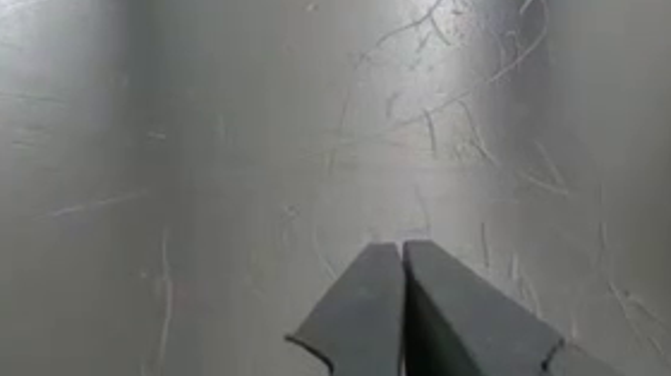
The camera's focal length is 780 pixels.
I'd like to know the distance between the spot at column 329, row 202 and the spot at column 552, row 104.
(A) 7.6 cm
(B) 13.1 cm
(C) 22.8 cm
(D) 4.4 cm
A
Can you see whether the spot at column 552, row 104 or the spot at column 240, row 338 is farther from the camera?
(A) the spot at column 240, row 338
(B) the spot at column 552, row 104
B
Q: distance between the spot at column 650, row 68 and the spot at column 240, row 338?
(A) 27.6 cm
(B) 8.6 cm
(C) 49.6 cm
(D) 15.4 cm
D
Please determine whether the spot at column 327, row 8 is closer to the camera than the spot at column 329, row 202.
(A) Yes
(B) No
B
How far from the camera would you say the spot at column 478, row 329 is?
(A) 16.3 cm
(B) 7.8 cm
B
